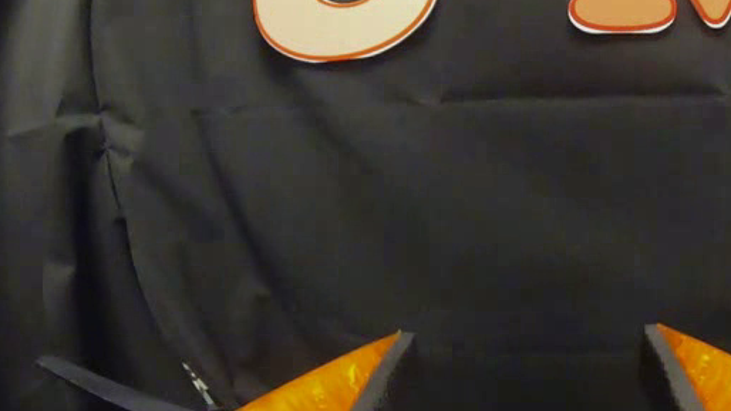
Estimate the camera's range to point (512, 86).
Around 47.1 cm
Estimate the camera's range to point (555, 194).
Around 48.7 cm
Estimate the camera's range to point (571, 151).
Around 46.6 cm
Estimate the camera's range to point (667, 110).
Around 40.9 cm
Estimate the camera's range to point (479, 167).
Around 51.3 cm
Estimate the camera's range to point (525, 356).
Around 56.6 cm
